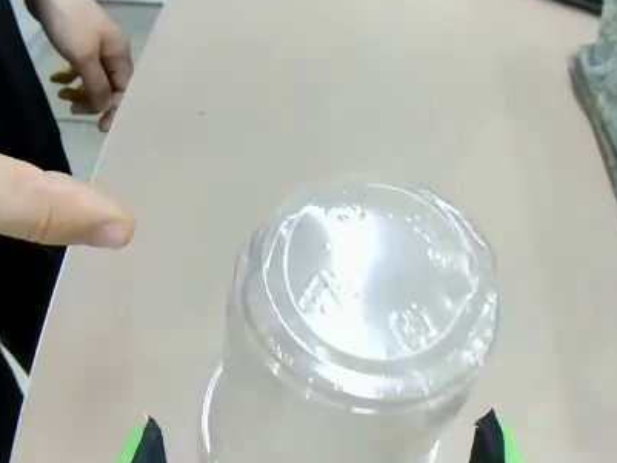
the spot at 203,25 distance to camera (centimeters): 34.1
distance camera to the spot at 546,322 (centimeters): 23.3
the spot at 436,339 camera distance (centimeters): 10.8
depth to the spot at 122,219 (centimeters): 13.5
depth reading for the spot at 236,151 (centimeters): 27.6
